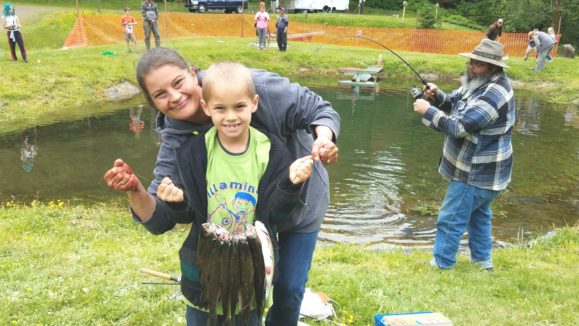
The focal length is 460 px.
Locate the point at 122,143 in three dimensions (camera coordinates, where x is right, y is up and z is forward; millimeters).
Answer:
(-3823, 441, 10795)

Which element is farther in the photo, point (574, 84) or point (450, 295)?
point (574, 84)

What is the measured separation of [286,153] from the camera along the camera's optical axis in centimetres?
245

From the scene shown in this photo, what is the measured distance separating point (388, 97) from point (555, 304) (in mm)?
14462

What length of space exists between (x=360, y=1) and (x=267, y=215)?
4610cm

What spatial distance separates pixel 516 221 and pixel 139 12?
33040 millimetres

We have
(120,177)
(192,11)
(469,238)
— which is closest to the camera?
(120,177)

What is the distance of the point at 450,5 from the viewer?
56697 mm

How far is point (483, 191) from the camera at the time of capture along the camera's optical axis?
4.58 metres

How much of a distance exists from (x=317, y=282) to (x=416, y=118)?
11.1 meters

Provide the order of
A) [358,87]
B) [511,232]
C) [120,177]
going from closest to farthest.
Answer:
[120,177]
[511,232]
[358,87]

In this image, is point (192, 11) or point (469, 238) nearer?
point (469, 238)

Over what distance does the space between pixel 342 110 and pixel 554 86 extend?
38.7ft

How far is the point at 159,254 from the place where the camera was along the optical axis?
5.11 m

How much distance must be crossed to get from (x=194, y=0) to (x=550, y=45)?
26377mm

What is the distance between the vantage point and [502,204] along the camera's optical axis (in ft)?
25.9

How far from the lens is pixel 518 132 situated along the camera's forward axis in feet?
43.0

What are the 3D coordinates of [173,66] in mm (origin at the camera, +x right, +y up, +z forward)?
(-588, 493, 2398)

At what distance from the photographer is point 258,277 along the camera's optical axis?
2.30 m

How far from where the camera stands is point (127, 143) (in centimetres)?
1081

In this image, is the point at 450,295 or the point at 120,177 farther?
the point at 450,295

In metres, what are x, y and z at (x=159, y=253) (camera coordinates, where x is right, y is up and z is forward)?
(-1.43, -0.99, 5.15)

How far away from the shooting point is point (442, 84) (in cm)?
2128
